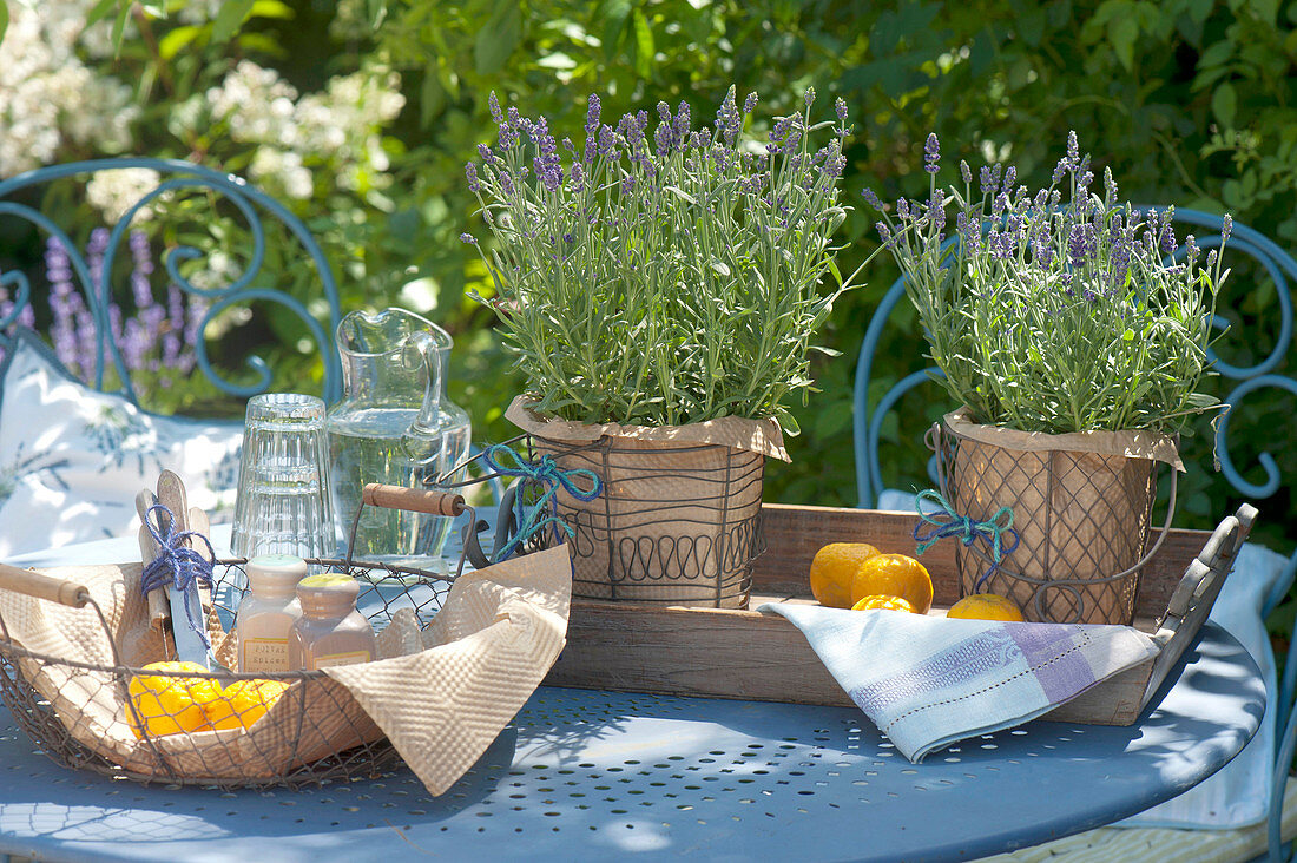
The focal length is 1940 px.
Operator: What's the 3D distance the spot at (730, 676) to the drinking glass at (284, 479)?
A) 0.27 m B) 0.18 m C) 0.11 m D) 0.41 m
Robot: D
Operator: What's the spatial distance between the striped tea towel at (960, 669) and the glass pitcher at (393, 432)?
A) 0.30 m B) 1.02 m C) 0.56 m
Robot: C
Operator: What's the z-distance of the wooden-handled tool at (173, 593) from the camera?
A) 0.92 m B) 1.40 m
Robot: B
